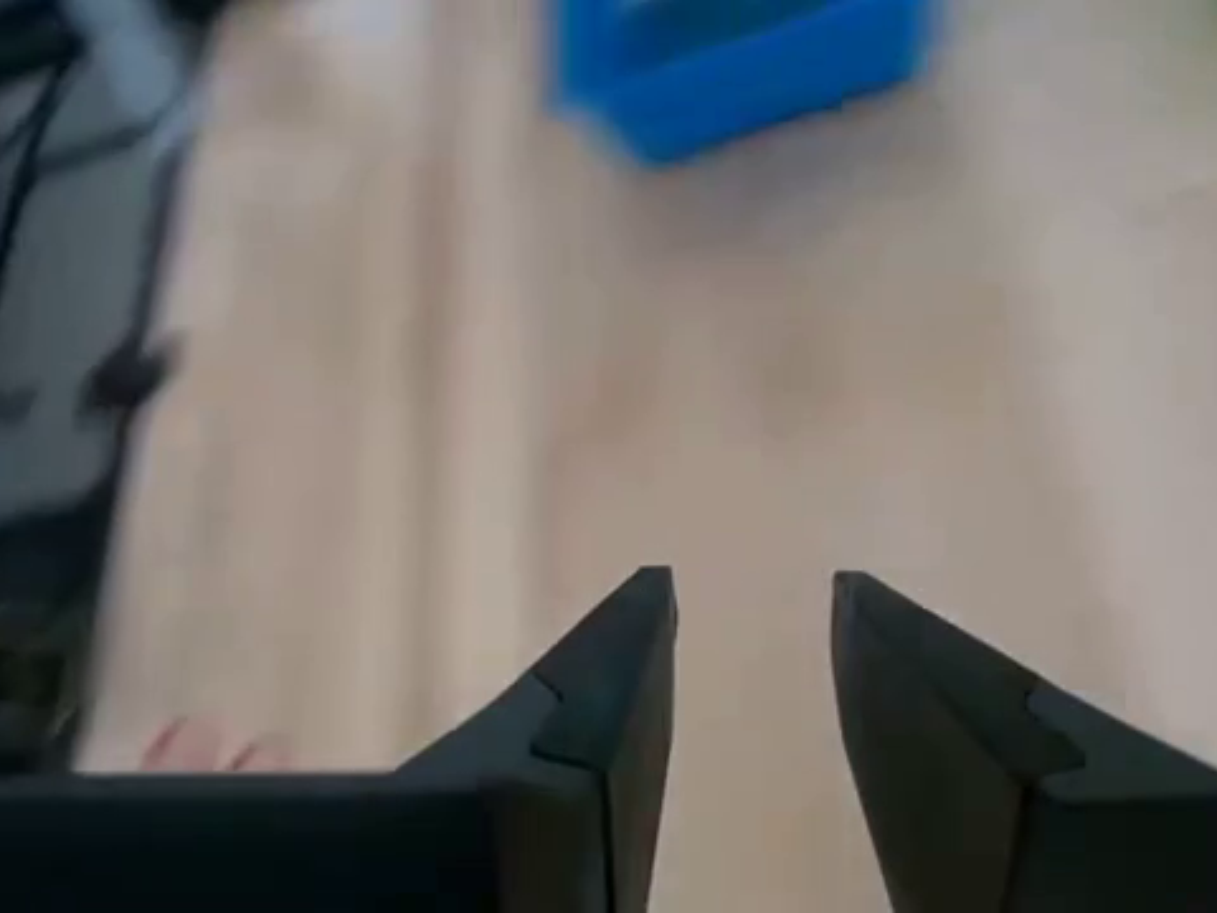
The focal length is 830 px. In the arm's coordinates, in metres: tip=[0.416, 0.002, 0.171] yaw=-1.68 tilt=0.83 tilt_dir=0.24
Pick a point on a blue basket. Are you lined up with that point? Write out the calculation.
Blue basket: pixel (693, 72)
Where the gripper would land, going straight down: (907, 725)
Gap right in the picture: about -0.052 m
Gap up in the picture: about 0.245 m
Picture right, in the arm's axes = (cos(yaw), sin(yaw)) = (cos(-1.68), sin(-1.68)) = (-0.109, -0.994)
Picture up, in the arm's axes = (-sin(yaw), cos(yaw)) = (0.994, -0.109)
Move = gap right * picture right + gap up * picture up = -0.052 * (-0.109, -0.994) + 0.245 * (0.994, -0.109) = (0.249, 0.025) m
Target = tip + move = (0.416, 0.002) + (0.249, 0.025) = (0.665, 0.027) m
Length of the move = sqrt(0.249^2 + 0.025^2) = 0.250 m
Lined up (within 0.02 m)? 0.250 >= 0.02, so no
